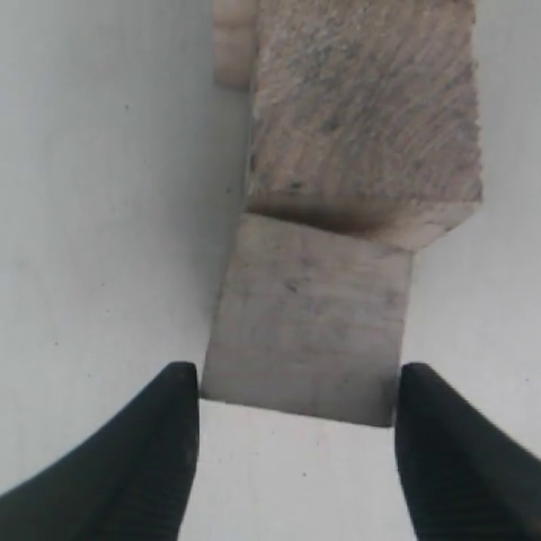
To point right at the smallest cube, the image-frame shift for the gripper is up.
The off-center distance of the smallest cube from the gripper centerline is 3mm right.
